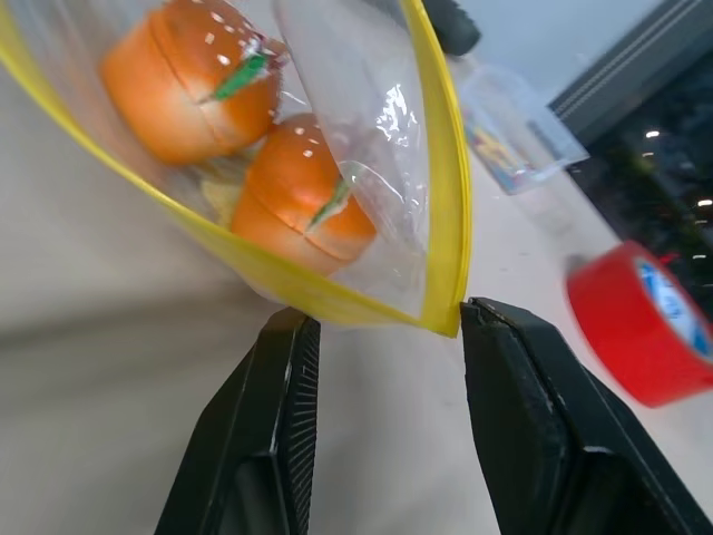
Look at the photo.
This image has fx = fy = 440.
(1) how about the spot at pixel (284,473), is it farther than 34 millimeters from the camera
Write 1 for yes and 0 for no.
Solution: 1
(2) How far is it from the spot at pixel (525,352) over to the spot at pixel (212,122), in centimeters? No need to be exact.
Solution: The distance is about 9 centimeters.
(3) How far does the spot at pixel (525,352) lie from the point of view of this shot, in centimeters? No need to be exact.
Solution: I'd estimate 7 centimeters.
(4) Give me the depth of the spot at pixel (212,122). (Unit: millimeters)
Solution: Somewhere near 114 millimeters.
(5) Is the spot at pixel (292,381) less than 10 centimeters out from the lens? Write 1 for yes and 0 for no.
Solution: 1
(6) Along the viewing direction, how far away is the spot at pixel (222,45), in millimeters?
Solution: About 111 millimeters.
